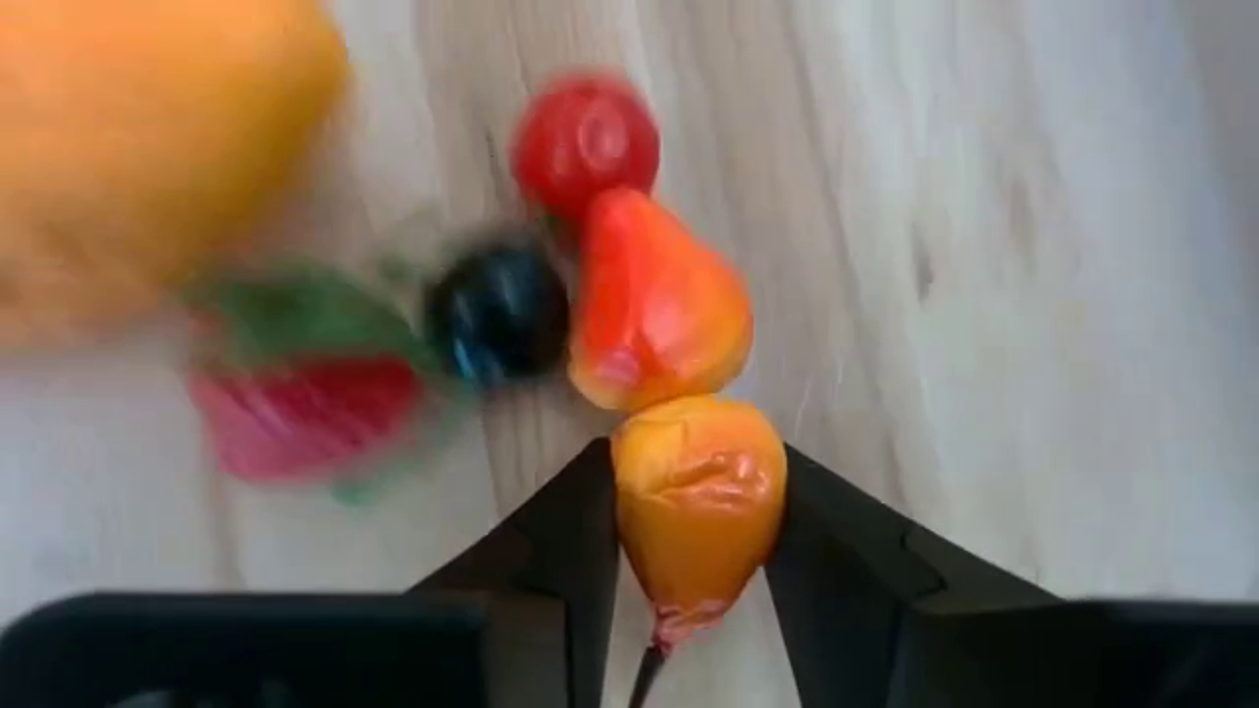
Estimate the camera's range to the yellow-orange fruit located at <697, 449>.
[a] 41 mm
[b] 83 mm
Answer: b
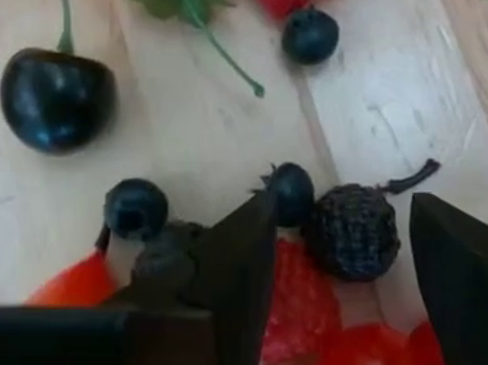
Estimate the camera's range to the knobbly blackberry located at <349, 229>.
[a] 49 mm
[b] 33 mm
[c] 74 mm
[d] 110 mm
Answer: d
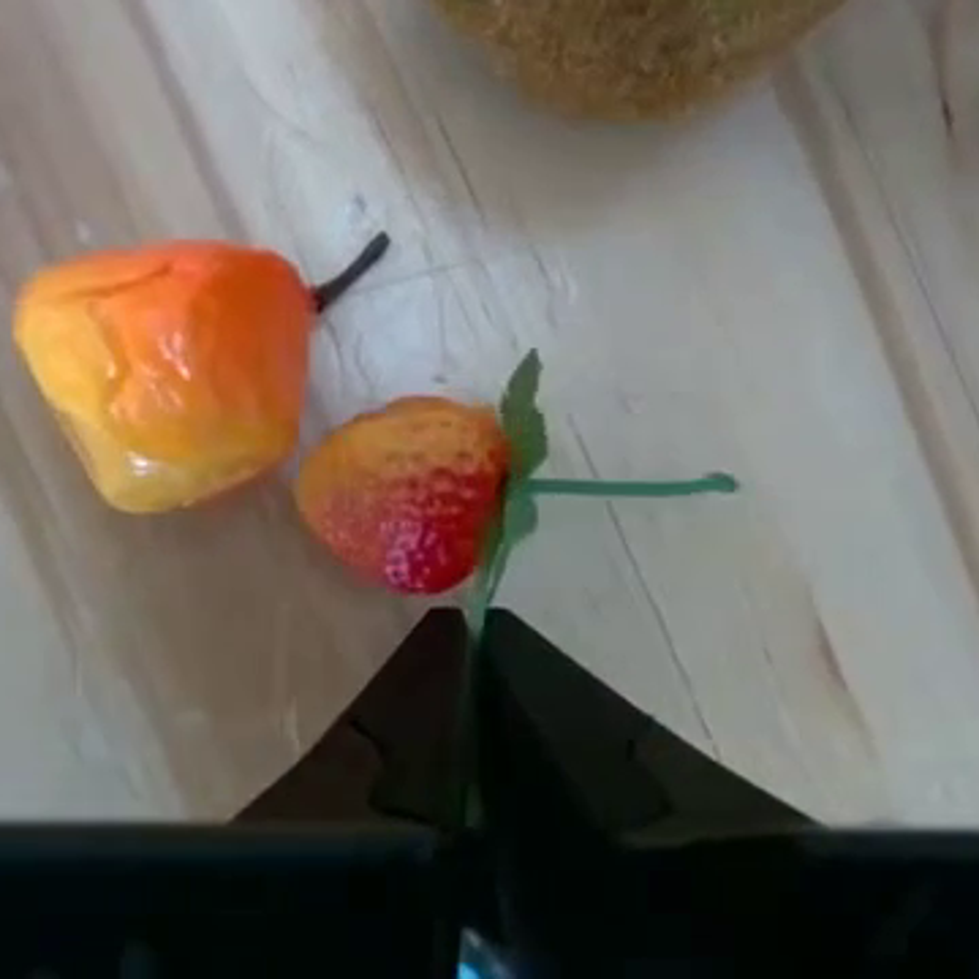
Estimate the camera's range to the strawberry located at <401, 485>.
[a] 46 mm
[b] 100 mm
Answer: b
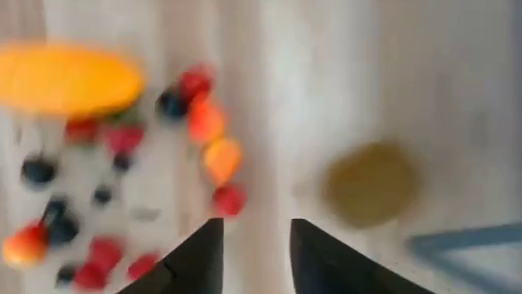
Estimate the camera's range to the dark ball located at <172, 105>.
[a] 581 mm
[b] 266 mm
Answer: b
